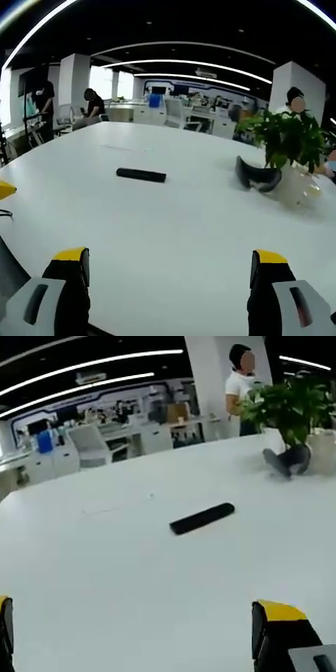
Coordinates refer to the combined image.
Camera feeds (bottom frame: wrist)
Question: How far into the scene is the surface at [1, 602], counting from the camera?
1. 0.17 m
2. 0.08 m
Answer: 2

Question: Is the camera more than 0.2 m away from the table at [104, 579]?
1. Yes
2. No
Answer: 1

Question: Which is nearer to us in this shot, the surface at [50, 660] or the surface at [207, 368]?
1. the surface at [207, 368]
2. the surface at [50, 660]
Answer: 2

